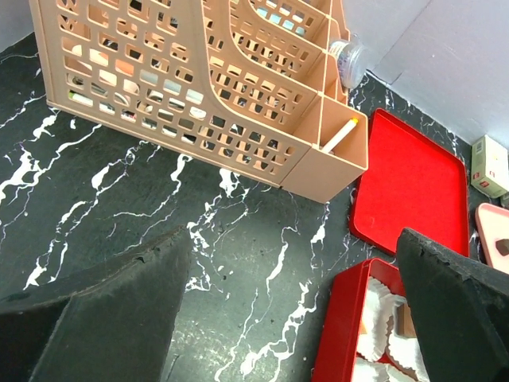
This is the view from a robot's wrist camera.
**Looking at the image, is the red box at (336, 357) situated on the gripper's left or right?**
Hmm, right.

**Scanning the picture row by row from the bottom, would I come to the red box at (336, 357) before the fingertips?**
Yes.

